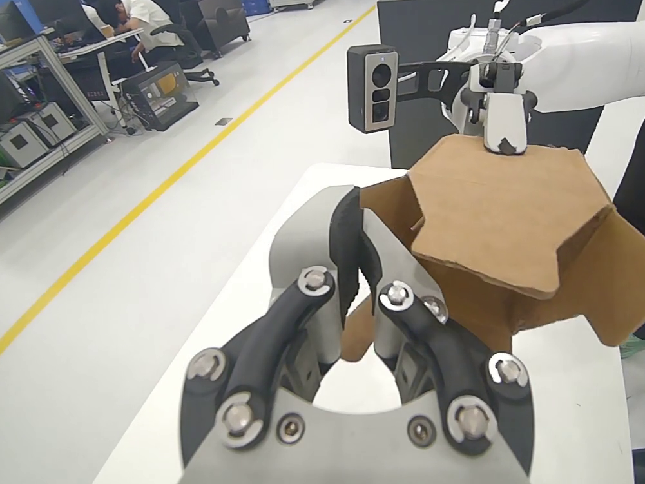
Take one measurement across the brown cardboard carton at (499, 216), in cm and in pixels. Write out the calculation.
Actual size ≈ 12.0 cm
Opposite edges: (436, 144), (613, 345)
Size in pixels = √((613 - 436)² + (345 - 144)²) = 268 px
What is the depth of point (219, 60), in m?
3.772
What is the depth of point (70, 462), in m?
0.940
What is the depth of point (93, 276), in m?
1.516
